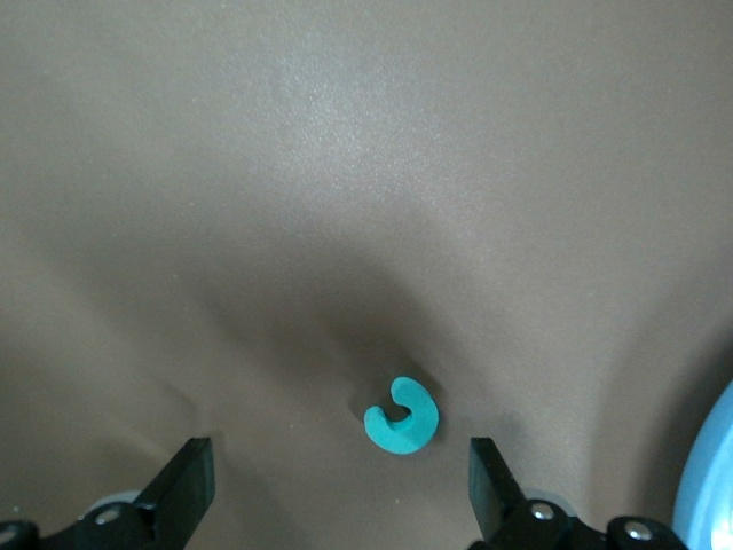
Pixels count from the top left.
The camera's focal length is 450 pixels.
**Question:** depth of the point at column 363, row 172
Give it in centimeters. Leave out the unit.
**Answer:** 14.5

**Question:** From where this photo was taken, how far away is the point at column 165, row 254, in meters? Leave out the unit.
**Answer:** 0.145

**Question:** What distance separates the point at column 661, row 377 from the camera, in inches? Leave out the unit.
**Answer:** 6.3

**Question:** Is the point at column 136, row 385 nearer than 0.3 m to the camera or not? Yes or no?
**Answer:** yes

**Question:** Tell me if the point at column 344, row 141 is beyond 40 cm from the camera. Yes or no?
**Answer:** no

